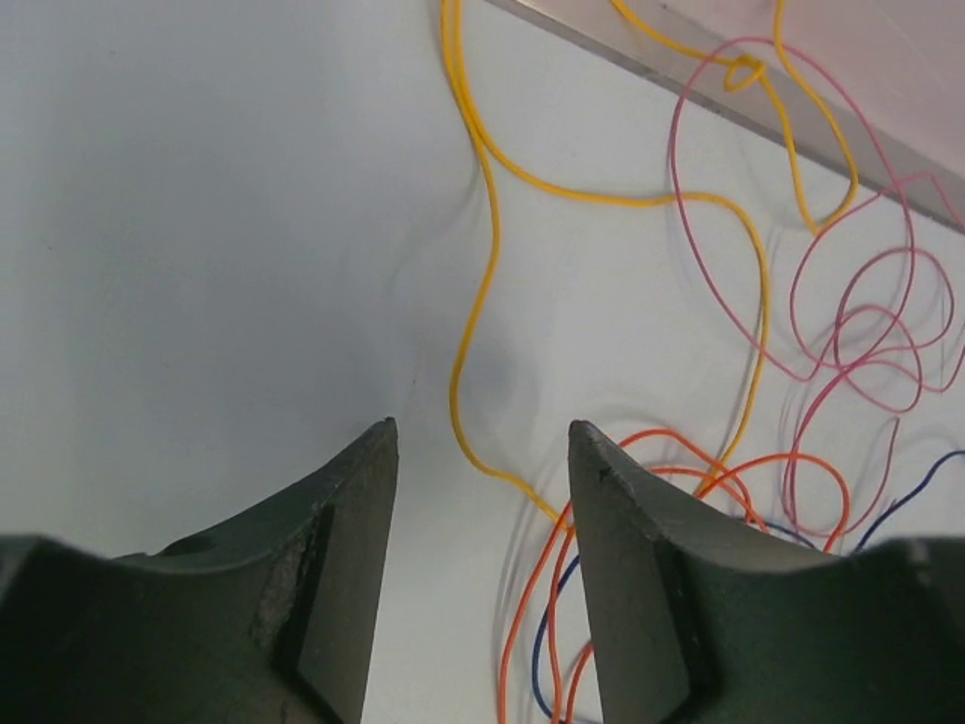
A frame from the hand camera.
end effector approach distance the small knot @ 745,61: 12.9 centimetres
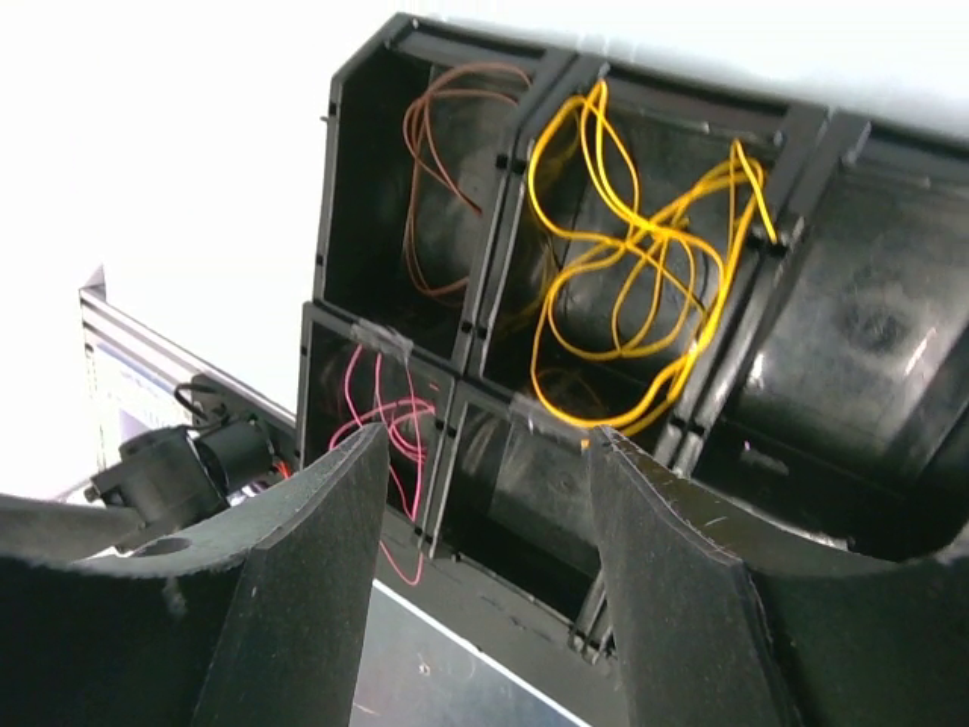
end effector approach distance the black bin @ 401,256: 25.0 centimetres
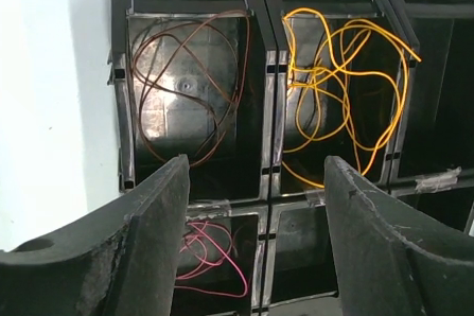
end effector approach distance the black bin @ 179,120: 16.5 centimetres
